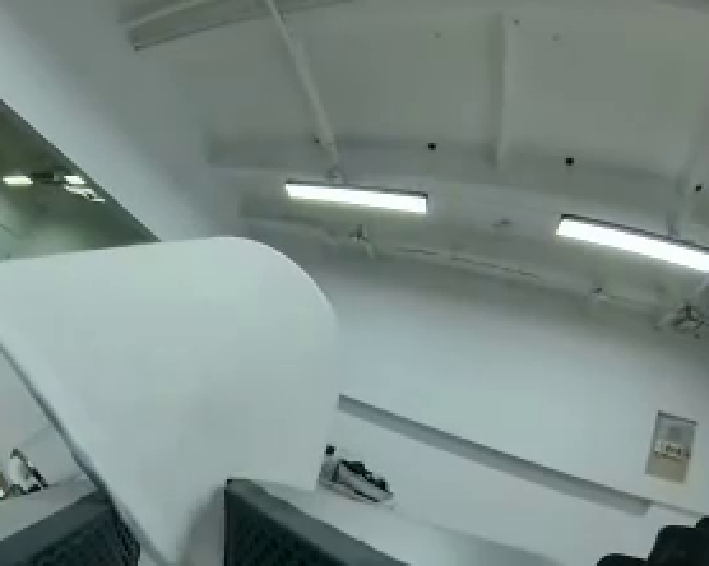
Q1. For this image, determine the depth of point (314, 268). [metres] Return JSON.
A1. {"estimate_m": 4.72}

Q2. i need the depth for point (57, 141)
[metres] Return JSON.
A2. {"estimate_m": 2.31}

Q3. Work out whether point (164, 47) or point (460, 258) is the more distant one. Return JSON.
A3. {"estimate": "point (460, 258)"}

Q4. is point (304, 21) further away than 6.2 m from cam
Return JSON.
A4. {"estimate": false}

